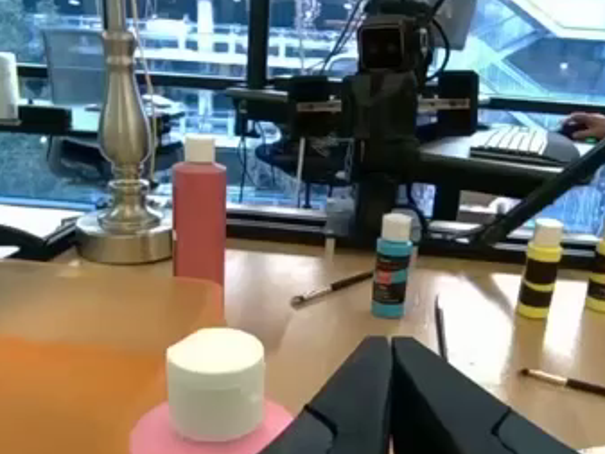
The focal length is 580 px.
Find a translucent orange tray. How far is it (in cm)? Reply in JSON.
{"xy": [69, 327], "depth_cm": 48.7}
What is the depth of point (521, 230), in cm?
79.2
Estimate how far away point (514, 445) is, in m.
0.065
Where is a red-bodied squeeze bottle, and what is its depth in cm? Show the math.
Pixel: (196, 174)
Endpoints: (175, 210), (225, 210)
Span in pixels = 225 − 175 = 50 px
Real span ≈ 4.4 cm
Distance = focal length × real span / span in pixels = 580 × 4.4 / 50 = 51.0 cm
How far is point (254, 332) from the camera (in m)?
0.526
